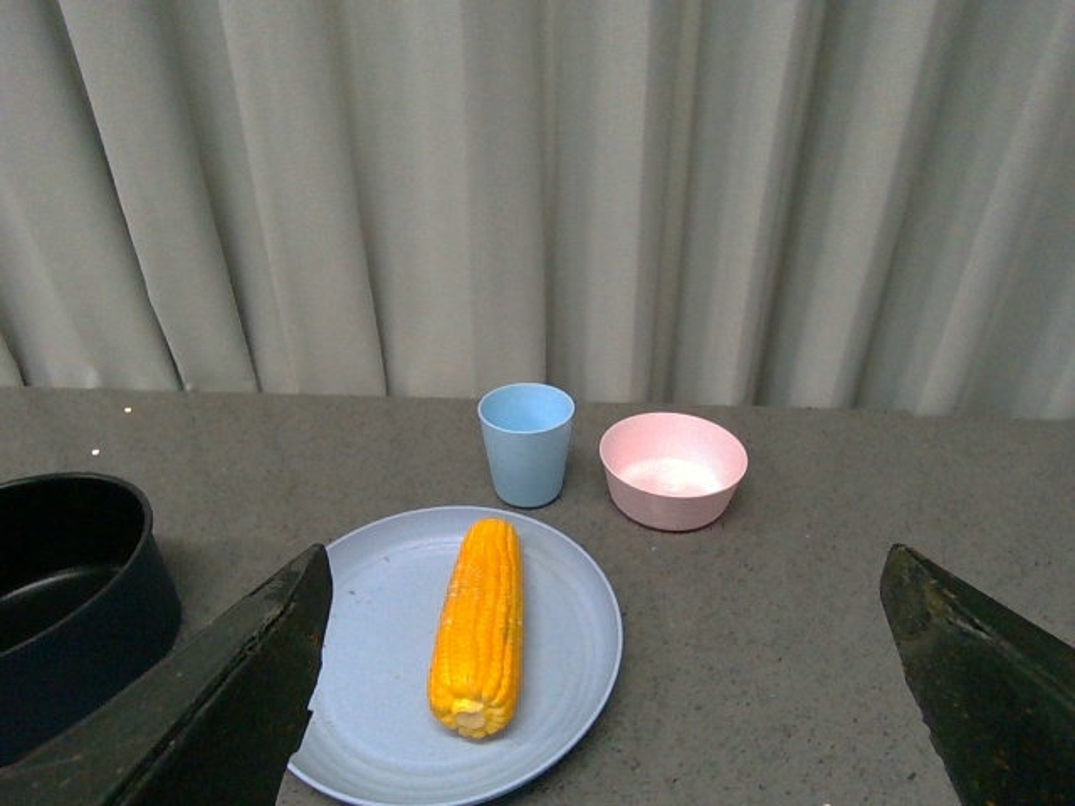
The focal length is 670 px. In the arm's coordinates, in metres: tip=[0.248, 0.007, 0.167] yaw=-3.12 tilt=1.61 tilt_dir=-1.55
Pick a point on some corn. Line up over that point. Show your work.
Corn: pixel (476, 670)
Going straight down, the gripper lands: below the image
Offset right in the image: about -0.048 m
Offset up in the image: about 0.175 m
Image right, in the arm's axes = (cos(yaw), sin(yaw)) = (cos(-3.12), sin(-3.12)) = (-1.000, -0.022)
Image up, in the arm's axes = (-sin(yaw), cos(yaw)) = (0.022, -1.000)
Move = offset right * image right + offset up * image up = -0.048 * (-1.000, -0.022) + 0.175 * (0.022, -1.000) = (0.052, -0.174) m
New position = tip + move = (0.248, 0.007) + (0.052, -0.174) = (0.300, -0.167) m
Length of the move = sqrt(0.052^2 + (-0.174)^2) = 0.182 m
Already lined up (within 0.02 m)? 0.182 >= 0.02, so no
